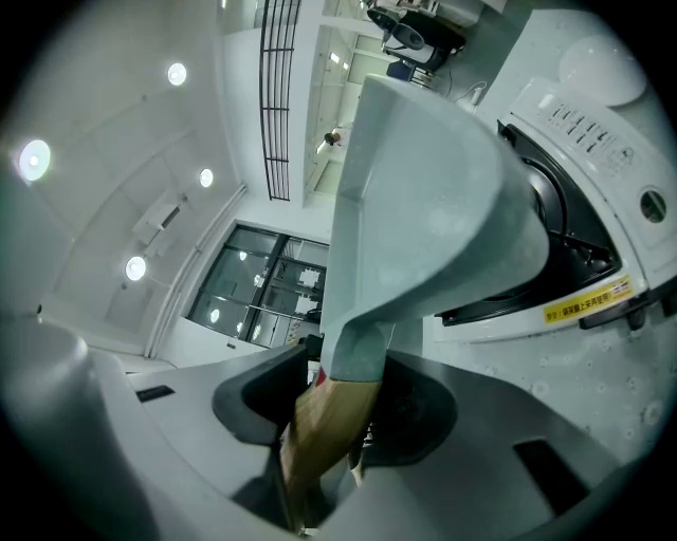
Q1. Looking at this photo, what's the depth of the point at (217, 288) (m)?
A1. 3.52 m.

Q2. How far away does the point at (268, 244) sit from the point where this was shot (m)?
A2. 4.40 m.

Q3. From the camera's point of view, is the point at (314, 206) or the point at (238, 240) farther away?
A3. The point at (314, 206).

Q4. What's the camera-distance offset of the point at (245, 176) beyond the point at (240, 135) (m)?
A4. 1.11 m.

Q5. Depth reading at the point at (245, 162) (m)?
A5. 3.72 m.

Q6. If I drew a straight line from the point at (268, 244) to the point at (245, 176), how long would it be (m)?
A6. 2.31 m.

